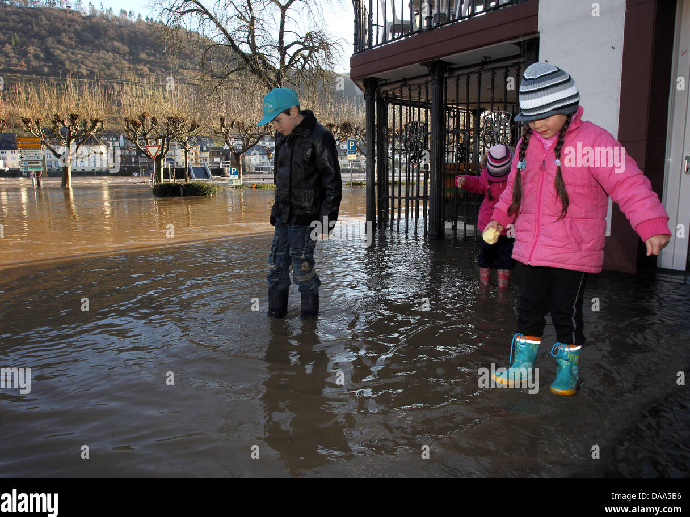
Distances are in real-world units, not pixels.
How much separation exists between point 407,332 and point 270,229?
282 inches

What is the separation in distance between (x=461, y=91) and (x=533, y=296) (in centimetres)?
962

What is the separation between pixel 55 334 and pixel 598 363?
13.5 feet

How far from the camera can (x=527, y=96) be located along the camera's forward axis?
268 centimetres

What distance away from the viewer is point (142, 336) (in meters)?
3.83

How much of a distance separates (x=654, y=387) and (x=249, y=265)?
4.98m

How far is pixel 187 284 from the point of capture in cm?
558

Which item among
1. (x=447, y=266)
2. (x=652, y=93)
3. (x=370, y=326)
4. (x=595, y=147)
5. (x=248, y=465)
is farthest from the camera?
(x=447, y=266)

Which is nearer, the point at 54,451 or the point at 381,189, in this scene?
the point at 54,451

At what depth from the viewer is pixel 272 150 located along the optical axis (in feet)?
227

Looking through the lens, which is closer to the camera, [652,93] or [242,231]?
[652,93]

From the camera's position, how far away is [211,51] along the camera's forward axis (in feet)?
66.5

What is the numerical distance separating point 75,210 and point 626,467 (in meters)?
16.8

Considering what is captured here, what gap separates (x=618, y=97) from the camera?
17.8 ft

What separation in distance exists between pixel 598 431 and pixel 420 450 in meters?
0.91

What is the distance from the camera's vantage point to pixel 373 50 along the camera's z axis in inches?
348

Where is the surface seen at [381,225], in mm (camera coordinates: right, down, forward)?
(800, -715, 10405)

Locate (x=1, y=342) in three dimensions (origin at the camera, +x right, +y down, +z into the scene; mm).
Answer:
(-2692, 660, 3697)

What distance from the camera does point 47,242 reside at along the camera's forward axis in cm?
859

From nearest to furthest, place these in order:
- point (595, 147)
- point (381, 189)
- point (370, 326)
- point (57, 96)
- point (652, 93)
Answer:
point (595, 147), point (370, 326), point (652, 93), point (381, 189), point (57, 96)

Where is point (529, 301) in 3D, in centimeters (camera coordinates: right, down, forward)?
(111, 26, 286)

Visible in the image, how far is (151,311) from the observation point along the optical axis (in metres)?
4.51

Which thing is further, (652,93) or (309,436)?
(652,93)
